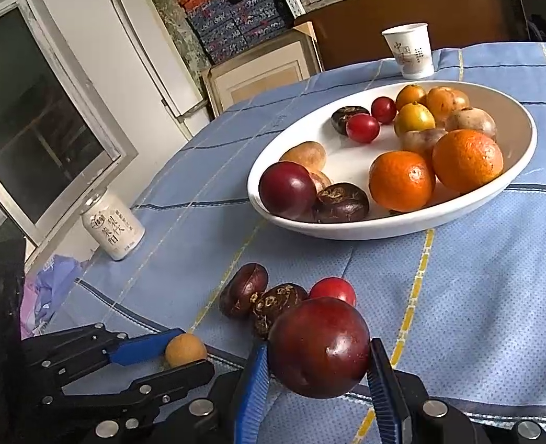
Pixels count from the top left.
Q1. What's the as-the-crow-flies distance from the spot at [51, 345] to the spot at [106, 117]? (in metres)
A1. About 1.419 m.

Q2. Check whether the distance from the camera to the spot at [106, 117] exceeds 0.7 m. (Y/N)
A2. Y.

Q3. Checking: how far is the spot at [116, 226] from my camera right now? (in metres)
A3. About 0.396 m.

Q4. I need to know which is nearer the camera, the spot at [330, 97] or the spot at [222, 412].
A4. The spot at [222, 412].

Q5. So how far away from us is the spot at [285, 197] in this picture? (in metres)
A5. About 0.214 m.

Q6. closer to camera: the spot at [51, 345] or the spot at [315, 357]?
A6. The spot at [315, 357].

